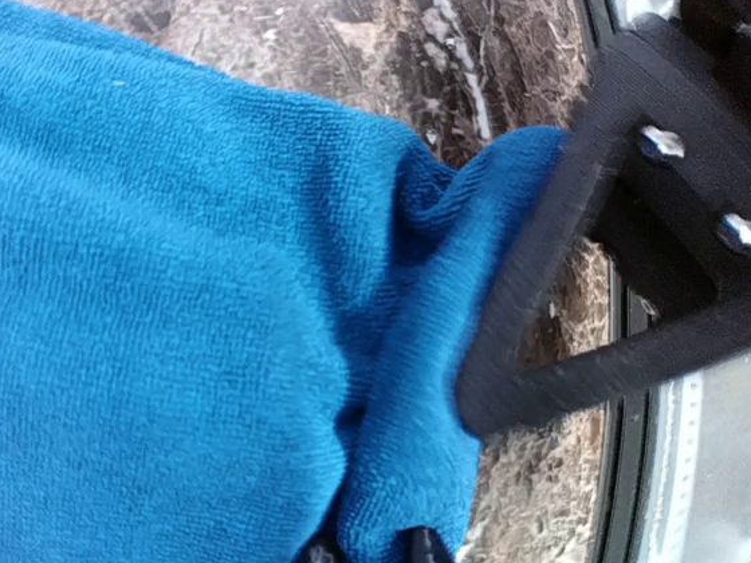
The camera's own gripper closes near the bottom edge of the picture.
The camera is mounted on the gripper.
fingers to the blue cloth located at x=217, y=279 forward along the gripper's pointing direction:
13 mm
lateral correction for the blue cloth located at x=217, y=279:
29 mm left
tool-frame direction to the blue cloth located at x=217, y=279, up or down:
up
